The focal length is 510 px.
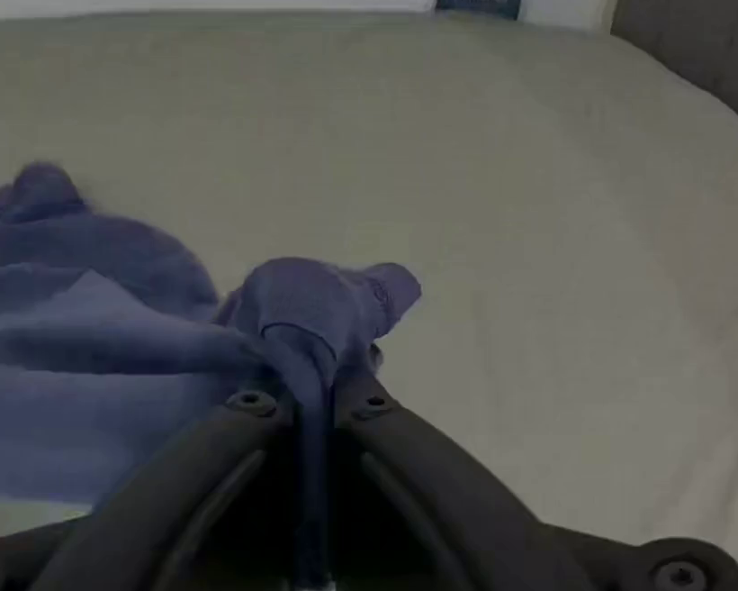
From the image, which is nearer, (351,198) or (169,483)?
(169,483)

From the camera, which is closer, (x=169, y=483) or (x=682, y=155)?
(x=169, y=483)

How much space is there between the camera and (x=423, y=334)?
34.8 centimetres

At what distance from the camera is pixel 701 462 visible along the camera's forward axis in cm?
29.2

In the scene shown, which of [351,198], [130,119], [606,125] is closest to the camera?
[351,198]

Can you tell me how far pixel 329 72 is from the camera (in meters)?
0.588

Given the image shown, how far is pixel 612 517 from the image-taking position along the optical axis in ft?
0.895

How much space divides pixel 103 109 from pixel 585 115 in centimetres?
57.2

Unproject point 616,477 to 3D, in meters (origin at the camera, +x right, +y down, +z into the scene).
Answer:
(0.150, 0.119, 0.289)

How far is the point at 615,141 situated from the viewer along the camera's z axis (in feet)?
1.736

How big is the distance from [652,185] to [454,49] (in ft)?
1.196

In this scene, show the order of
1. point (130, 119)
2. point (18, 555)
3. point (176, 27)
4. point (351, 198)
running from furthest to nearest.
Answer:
1. point (176, 27)
2. point (130, 119)
3. point (351, 198)
4. point (18, 555)

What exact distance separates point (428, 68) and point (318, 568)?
0.638 meters

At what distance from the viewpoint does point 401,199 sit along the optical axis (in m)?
0.438

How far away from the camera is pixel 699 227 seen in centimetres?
43.3

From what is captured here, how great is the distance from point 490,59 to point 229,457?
712 millimetres

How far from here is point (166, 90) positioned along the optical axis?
52.6cm

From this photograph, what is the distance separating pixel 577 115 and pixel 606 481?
445 millimetres

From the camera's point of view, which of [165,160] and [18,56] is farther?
[18,56]

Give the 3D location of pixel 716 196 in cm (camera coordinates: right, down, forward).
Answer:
(37.1, -7.8, 46.2)

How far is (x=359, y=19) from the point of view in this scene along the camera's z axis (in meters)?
0.741

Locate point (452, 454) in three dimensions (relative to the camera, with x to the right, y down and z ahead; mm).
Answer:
(14, 27, 85)

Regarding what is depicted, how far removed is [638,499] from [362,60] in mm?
583
